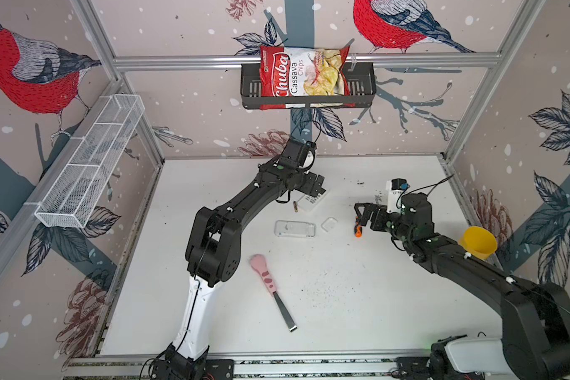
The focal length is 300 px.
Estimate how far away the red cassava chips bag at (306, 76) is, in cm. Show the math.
Edges: (306, 45), (306, 107)
Real span ≈ 17.4 cm
Span in the image = 107 - 45 = 62 px
Depth = focal length * real span / span in the image = 300 * 17.4 / 62 = 84.2 cm
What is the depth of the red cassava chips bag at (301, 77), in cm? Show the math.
Edges: (258, 77), (344, 77)
Real span ≈ 25.0 cm
Span in the image = 344 - 258 = 86 px
Depth = focal length * real span / span in the image = 300 * 25.0 / 86 = 87.2 cm
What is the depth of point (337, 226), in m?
1.031
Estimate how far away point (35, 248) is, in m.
0.685
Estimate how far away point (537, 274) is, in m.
0.834
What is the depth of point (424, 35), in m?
0.920
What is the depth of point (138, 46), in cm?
92.4
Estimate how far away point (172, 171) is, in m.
1.235
